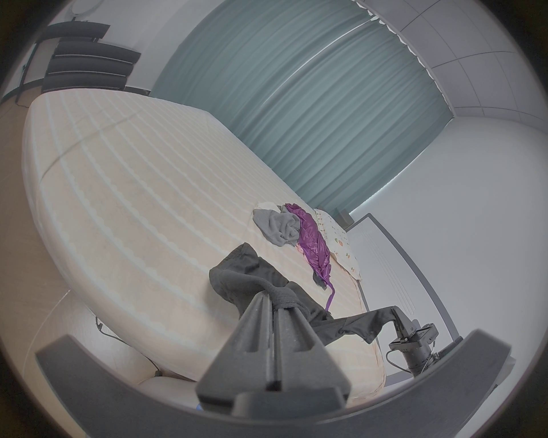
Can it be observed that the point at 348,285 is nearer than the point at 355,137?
Yes

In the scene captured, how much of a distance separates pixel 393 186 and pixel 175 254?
2.04 metres

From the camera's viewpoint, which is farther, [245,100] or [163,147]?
[245,100]

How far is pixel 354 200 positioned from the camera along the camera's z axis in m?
1.76

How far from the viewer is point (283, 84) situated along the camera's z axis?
124.9cm

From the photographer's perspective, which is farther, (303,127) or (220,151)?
(303,127)

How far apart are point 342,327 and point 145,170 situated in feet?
1.95

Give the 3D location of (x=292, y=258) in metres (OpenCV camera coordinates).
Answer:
(0.081, 0.166, 0.605)

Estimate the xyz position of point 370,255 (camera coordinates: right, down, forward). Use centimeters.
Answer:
(82.4, 31.0, 109.6)

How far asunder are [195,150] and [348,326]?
2.602 feet

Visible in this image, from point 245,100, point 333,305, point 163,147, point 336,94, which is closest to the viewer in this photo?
point 163,147

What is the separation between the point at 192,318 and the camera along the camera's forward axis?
217mm

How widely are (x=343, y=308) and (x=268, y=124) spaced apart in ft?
5.83

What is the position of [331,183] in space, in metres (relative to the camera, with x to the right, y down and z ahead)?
(0.702, -0.430, 1.701)

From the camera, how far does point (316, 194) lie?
1790 millimetres

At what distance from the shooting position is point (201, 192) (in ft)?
1.48

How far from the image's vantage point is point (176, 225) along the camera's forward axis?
0.31m

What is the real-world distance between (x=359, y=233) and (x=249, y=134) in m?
1.63

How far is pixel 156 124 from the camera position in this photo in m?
0.47

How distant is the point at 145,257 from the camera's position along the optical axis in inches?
8.66

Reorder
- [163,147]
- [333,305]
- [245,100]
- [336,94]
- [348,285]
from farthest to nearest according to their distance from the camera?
1. [245,100]
2. [336,94]
3. [348,285]
4. [333,305]
5. [163,147]

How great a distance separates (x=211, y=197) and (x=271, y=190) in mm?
551

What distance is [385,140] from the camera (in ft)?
4.42
